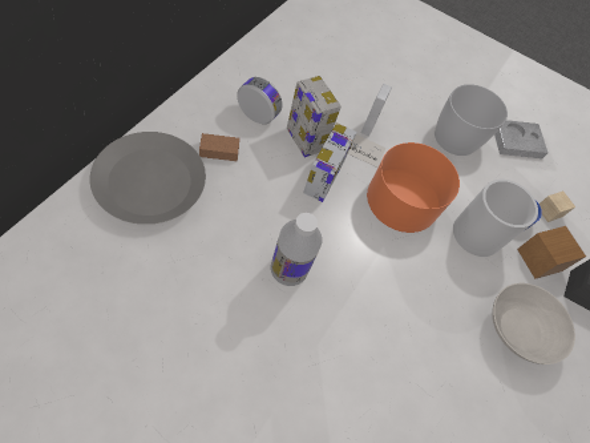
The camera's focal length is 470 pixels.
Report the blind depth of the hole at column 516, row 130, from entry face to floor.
Roughly 1.0 cm.
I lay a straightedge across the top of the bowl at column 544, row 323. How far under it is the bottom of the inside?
Roughly 3.6 cm.
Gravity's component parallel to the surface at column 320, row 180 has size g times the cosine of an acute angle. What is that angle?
Roughly 0°.
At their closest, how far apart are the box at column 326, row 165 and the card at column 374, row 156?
Roughly 2.0 cm.
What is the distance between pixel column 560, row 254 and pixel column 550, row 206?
Roughly 12.9 cm.
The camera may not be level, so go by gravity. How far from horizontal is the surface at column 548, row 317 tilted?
Roughly 42°.
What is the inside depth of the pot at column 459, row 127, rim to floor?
Roughly 8.7 cm.
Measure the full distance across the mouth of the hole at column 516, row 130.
Roughly 3.8 cm.
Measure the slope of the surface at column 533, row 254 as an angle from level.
Roughly 90°.
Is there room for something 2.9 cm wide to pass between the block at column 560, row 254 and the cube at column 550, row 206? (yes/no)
Yes.
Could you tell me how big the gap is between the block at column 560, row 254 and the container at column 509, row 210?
Roughly 2.9 cm.
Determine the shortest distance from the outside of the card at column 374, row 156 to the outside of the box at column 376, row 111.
Roughly 0.8 cm.
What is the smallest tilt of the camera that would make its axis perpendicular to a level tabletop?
Roughly 32°.
